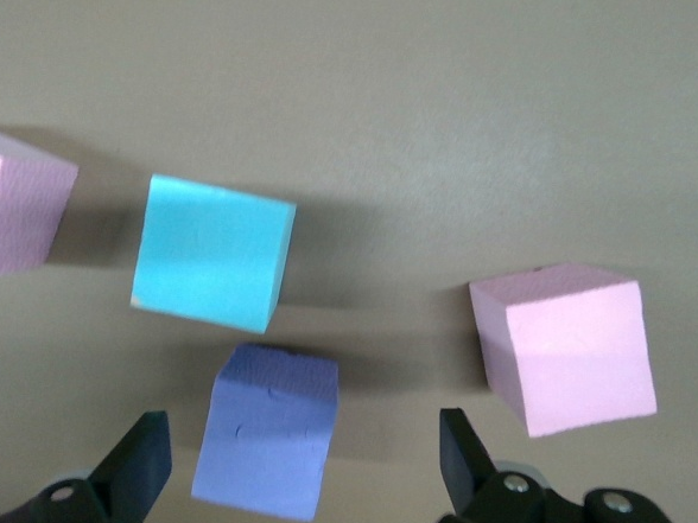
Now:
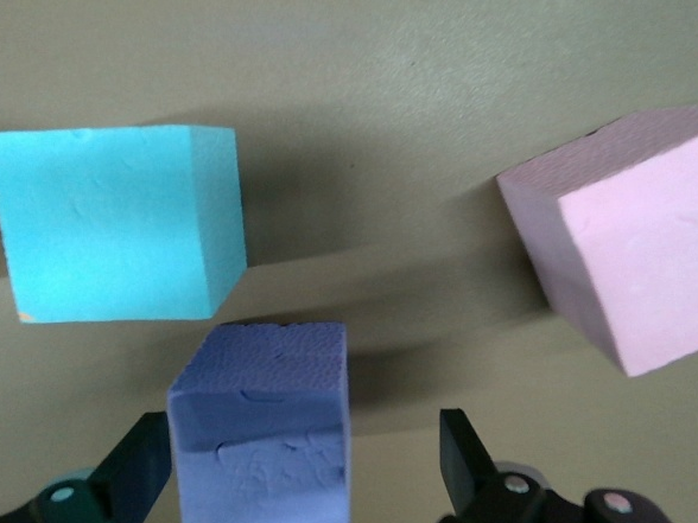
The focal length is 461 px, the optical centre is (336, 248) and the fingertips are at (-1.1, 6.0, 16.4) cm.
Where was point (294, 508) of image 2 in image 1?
[281, 486]
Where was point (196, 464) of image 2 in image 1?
[219, 435]
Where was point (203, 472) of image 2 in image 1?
[222, 443]
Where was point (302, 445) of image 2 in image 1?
[300, 439]
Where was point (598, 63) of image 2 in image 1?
[549, 225]
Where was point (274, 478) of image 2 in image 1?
[273, 460]
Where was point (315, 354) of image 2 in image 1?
[317, 378]
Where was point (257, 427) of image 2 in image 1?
[271, 418]
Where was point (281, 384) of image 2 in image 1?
[296, 392]
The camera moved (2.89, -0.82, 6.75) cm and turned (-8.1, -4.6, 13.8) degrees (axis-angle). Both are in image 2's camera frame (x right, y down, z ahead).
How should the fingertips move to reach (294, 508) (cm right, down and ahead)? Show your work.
In image 1: (281, 486)
Lens distortion: small
Without the rotation = (281, 486) rotated by (8.1, 4.6, -13.8) degrees = (367, 410)
Shift in y = 410 - 508 = -98 px
Pixels from centre = 410 - 248 = 162 px
Depth = (focal length * move down - pixels from centre * move ahead) / shift = (461 * (-0.82) - 162 * 6.75) / (-98) = (-378.02 - 1093.5) / (-98) = -1471.52 / (-98) = 15.0 cm
Right of the camera = (x - centre x) * depth / focal length = (294 - 336) * 15.0 / 461 = -1.4 cm
Down from the camera = (y - centre y) * depth / focal length = (508 - 248) * 15.0 / 461 = 8.5 cm
Offset = (right, down, depth) - fingertips = (-1.4, 8.5, 15.0) - (-1.1, 6.0, 16.4) = (-0.3, 2.5, -1.4) cm
Between the fingers? no
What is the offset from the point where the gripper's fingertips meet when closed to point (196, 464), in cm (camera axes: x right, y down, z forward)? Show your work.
In image 1: (219, 435)
Lens distortion: small
Without the rotation = (219, 435) rotated by (8.1, 4.6, -13.8) degrees = (299, 378)
Shift in x = 299 - 196 = 103 px
Pixels from centre = 299 - 336 = -37 px
Depth = (focal length * move right - pixels from centre * move ahead) / shift = (461 * 2.89 - (-37) * 6.75) / 103 = (1332.29 - (-249.75)) / 103 = 1582.04 / 103 = 15.4 cm
Right of the camera = (x - centre x) * depth / focal length = (196 - 336) * 15.4 / 461 = -4.7 cm
Down from the camera = (y - centre y) * depth / focal length = (464 - 248) * 15.4 / 461 = 7.2 cm
Offset = (right, down, depth) - fingertips = (-4.7, 7.2, 15.4) - (-1.1, 6.0, 16.4) = (-3.6, 1.2, -1.0) cm
Between the fingers? maybe
